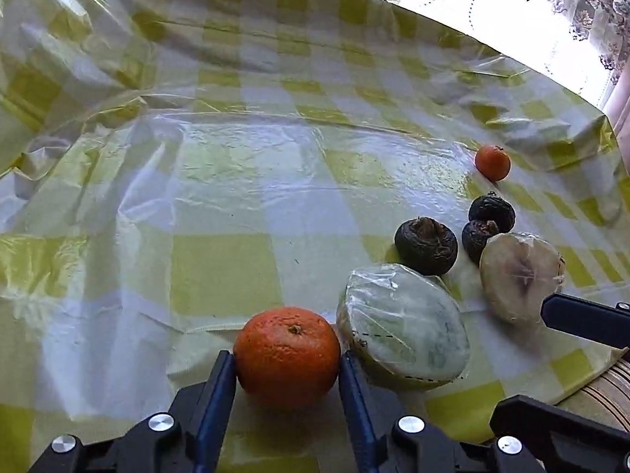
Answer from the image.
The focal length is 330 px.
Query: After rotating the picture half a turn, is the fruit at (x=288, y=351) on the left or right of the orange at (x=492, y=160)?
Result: right
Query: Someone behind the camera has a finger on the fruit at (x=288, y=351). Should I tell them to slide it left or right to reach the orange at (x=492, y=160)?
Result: right
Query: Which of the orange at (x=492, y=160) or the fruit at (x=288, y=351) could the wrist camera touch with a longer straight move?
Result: the orange
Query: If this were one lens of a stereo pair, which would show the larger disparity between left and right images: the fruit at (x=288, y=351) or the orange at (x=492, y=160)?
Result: the fruit
